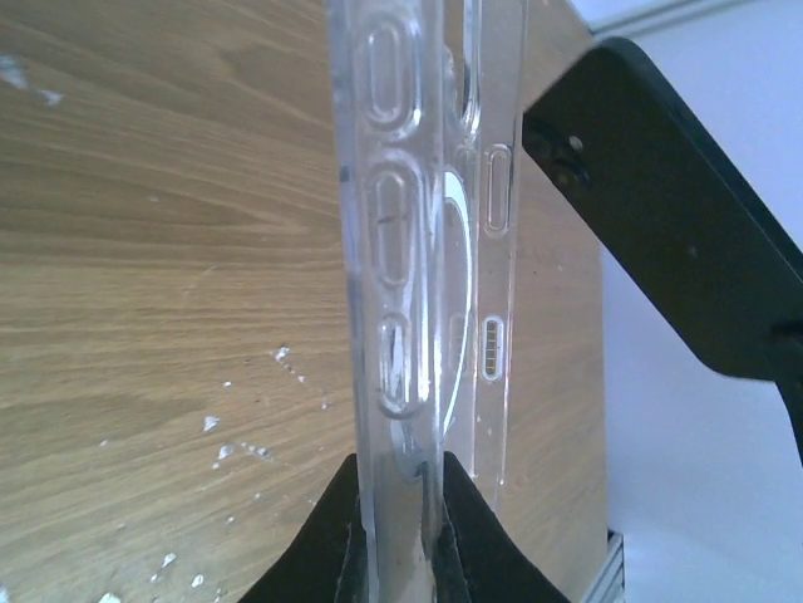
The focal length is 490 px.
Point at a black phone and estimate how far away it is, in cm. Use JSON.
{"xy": [611, 135], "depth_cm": 17.0}
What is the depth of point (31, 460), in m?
0.15
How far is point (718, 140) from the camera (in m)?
0.62
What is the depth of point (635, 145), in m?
0.17
